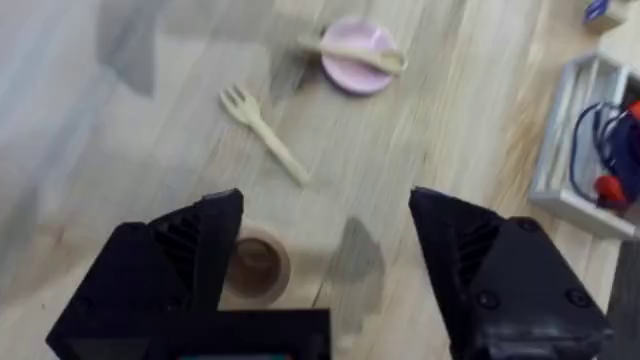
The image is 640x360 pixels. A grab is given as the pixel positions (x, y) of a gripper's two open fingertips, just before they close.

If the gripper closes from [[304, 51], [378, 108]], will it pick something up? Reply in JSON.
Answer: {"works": false, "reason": "finger_hits_object"}

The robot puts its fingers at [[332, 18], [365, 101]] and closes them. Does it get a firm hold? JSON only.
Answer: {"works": true}

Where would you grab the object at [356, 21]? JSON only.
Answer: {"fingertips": [[318, 33], [391, 88]]}

